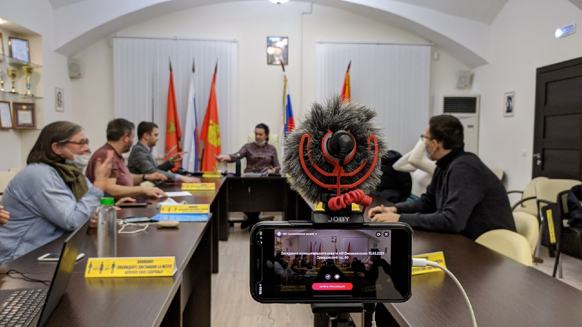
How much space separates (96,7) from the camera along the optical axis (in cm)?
521

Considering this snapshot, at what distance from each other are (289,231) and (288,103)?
5.21 meters

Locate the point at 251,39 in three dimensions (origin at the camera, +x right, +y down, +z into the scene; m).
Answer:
(-0.57, -1.80, 5.82)

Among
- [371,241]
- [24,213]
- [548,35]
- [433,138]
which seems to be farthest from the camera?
[548,35]

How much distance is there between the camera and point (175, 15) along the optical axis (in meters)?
5.73

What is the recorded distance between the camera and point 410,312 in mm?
998

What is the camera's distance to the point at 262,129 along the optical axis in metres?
5.11

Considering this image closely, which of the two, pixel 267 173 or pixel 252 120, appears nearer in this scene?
pixel 267 173

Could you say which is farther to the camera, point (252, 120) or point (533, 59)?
point (252, 120)

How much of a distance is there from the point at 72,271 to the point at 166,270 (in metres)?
0.29

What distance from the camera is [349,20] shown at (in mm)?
5898

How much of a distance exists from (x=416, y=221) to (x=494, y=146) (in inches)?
167

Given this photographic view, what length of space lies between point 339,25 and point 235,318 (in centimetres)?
466

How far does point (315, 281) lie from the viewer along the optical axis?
63 centimetres

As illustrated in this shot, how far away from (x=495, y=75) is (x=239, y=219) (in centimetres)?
401

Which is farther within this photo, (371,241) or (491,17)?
(491,17)

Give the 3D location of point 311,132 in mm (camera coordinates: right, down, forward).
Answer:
(31, -47, 611)

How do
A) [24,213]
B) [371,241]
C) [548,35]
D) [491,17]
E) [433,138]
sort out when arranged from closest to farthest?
1. [371,241]
2. [24,213]
3. [433,138]
4. [548,35]
5. [491,17]

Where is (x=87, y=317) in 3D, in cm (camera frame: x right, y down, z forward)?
(-46, 35, 92)

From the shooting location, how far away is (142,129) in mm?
3900

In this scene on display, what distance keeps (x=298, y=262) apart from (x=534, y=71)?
16.7 ft

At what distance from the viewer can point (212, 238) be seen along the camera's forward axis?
8.79 ft

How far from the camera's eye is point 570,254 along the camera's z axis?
3.99 meters
